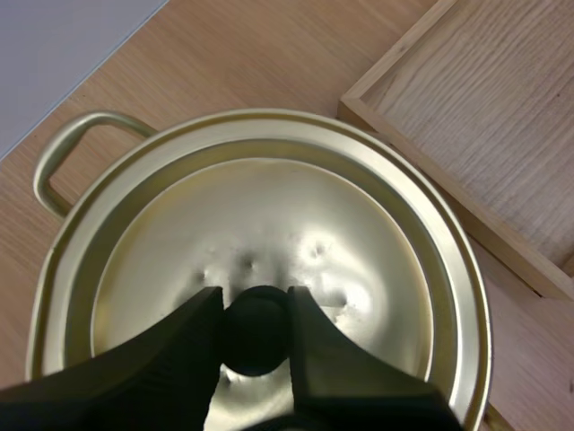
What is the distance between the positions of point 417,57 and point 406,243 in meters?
0.14

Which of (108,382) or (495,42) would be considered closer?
(108,382)

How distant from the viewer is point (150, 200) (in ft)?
0.48

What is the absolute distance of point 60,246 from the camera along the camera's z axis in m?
0.14

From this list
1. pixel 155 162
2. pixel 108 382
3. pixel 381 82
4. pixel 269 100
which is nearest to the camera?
pixel 108 382

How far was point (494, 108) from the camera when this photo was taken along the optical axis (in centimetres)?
20.7

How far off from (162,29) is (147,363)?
0.24 m

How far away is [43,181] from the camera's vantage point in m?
0.14

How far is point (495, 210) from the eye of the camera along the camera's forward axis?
7.80 inches

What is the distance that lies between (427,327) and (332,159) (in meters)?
0.08

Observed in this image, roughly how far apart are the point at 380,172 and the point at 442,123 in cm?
9.6

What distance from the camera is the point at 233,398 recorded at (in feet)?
0.43

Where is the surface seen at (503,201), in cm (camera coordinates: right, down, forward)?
(12.1, -0.7, 19.9)

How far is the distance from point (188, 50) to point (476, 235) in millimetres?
219

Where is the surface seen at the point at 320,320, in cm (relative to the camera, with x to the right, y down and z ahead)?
(0.7, 2.9, 9.6)

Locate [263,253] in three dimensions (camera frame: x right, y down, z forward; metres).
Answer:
(-0.012, 0.016, 0.144)

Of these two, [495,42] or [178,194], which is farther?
[495,42]

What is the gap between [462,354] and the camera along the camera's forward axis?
12.7 cm

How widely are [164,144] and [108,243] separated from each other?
47 mm

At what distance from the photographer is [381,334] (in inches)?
5.43

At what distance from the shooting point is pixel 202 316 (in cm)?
10.3

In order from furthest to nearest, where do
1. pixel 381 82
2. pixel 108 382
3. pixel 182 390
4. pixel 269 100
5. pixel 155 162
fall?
1. pixel 269 100
2. pixel 381 82
3. pixel 155 162
4. pixel 182 390
5. pixel 108 382

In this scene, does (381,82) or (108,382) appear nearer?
(108,382)
